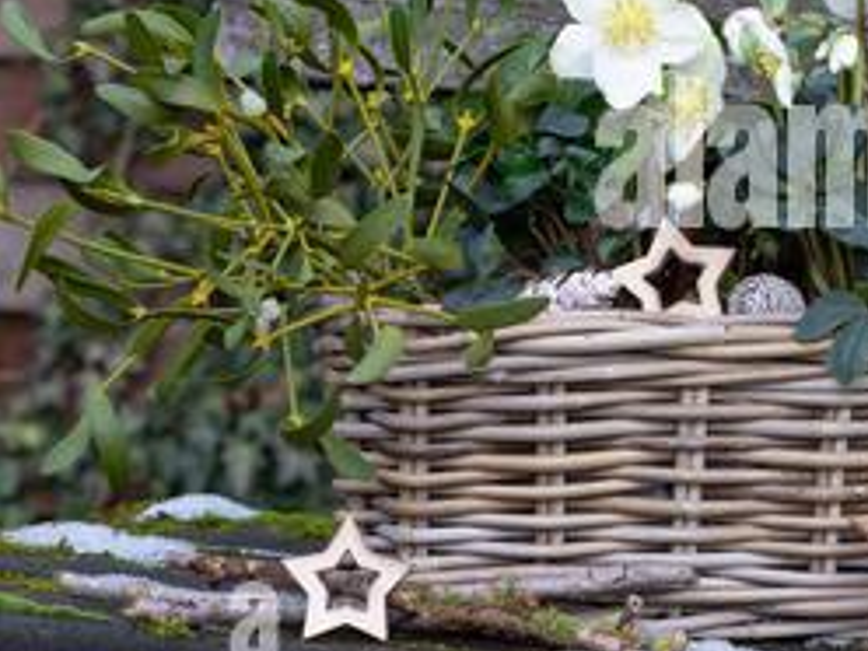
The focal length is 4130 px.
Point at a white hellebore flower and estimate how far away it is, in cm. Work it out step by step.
Location: (624, 29)
Edge pixels: (565, 5), (698, 50)
Size in pixels = sqrt((698 - 565)^2 + (50 - 5)^2) = 140 px
Physical size: about 6.0 cm
Distance from the camera = focal length * physical size / size in pixels = 4130 * 6.0 / 140 = 177.0 cm
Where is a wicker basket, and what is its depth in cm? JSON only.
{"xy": [750, 456], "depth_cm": 176.0}
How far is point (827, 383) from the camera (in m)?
1.752
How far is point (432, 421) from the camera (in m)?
1.781
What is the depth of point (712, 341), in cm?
174.7
